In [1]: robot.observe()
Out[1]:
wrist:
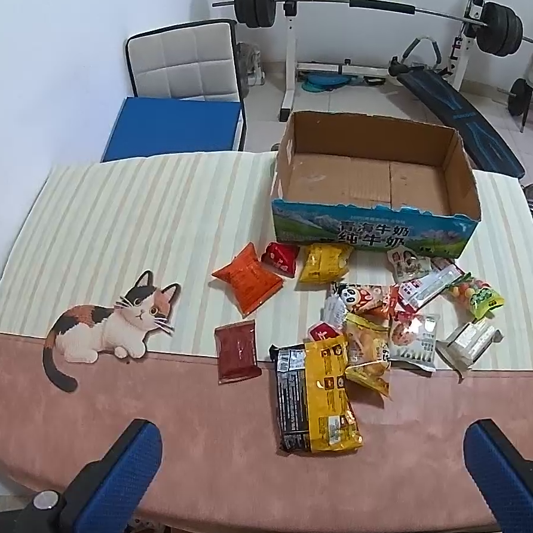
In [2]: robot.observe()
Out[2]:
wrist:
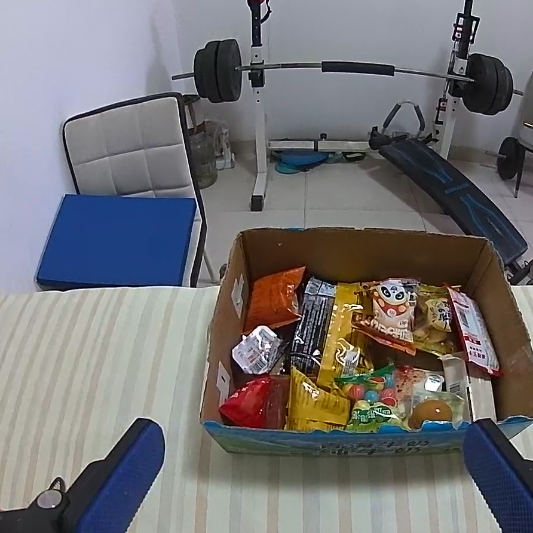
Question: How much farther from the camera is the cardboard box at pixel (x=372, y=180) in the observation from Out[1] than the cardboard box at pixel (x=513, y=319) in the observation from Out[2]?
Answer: 0.336 metres

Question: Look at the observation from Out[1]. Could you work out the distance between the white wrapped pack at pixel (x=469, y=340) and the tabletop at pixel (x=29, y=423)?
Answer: 0.757 metres

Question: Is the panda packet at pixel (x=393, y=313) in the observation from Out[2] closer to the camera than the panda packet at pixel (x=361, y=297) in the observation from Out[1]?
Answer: Yes

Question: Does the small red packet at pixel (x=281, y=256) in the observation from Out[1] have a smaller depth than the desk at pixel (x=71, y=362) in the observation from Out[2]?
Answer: No

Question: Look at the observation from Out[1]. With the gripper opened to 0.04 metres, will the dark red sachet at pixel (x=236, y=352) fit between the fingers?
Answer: No

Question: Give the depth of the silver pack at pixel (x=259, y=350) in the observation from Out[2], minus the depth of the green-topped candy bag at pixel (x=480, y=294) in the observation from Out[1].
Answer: -0.184 metres

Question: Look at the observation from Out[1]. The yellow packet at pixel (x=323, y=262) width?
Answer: 0.075 metres

